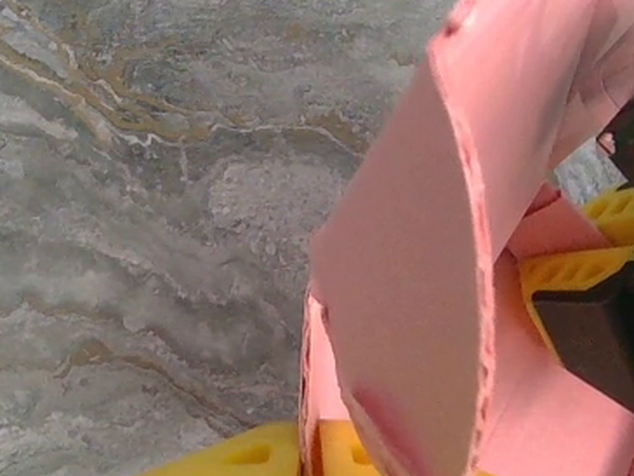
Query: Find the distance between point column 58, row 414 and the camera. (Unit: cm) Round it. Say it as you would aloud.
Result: eighteen centimetres
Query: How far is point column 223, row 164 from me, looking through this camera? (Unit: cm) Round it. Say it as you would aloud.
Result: twenty-two centimetres
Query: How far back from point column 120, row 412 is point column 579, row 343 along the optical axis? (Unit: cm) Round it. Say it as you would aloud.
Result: three centimetres
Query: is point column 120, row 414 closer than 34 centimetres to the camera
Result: yes
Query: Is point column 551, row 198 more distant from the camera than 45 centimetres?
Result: no
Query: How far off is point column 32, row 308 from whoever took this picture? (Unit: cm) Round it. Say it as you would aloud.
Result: eighteen centimetres
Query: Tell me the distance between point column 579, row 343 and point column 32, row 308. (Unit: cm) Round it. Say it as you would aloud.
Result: sixteen centimetres
